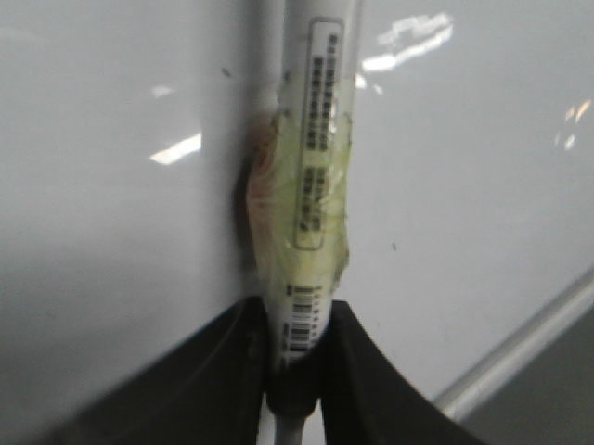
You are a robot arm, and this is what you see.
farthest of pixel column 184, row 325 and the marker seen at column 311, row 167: pixel column 184, row 325
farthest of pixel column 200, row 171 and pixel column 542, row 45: pixel column 542, row 45
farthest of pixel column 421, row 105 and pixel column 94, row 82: pixel column 421, row 105
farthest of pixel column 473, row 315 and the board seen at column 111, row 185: pixel column 473, row 315
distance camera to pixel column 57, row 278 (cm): 9.6
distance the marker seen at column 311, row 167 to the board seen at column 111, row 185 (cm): 4.4
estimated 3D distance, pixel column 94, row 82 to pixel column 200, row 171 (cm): 2.9
